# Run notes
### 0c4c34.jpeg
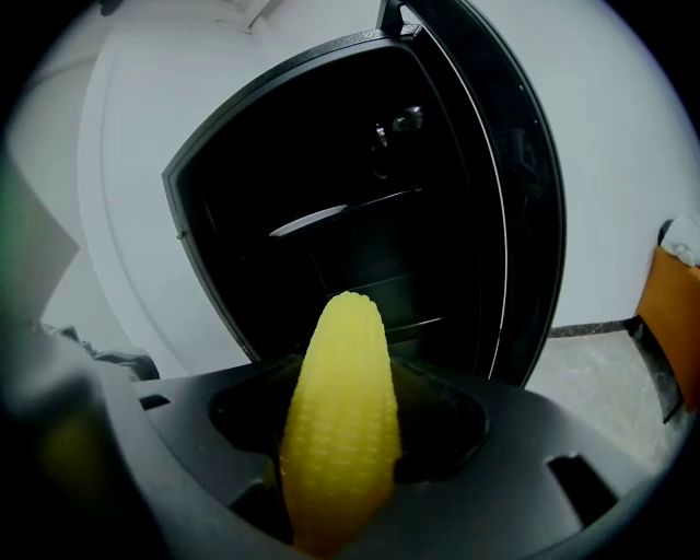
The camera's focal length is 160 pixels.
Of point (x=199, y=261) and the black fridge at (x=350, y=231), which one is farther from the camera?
the black fridge at (x=350, y=231)

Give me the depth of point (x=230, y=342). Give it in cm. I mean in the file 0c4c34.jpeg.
52.1 centimetres

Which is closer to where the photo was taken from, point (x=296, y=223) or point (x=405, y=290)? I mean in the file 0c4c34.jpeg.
point (x=296, y=223)

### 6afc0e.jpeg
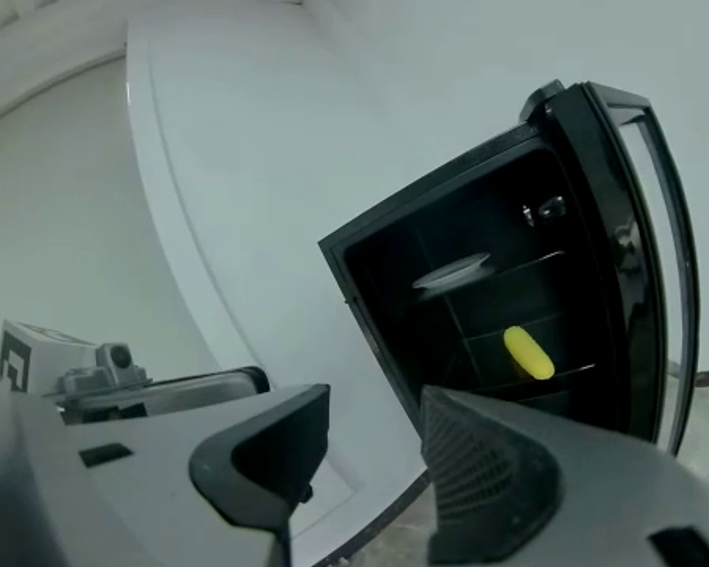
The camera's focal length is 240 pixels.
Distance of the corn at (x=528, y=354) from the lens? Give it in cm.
36.2 centimetres

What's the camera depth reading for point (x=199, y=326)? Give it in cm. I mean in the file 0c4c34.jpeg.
44.0 centimetres

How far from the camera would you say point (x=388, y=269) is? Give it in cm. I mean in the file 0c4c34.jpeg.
46.9 centimetres

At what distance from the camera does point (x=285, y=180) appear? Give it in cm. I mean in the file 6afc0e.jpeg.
78.7 centimetres

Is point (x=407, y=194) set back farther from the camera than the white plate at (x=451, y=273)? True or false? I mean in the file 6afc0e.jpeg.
false

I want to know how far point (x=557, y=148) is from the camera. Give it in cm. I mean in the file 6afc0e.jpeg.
17.7 centimetres

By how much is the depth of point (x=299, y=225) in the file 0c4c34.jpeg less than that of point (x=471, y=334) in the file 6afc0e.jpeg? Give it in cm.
33.6 centimetres

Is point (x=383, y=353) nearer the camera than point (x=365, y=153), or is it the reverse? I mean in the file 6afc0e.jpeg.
point (x=383, y=353)

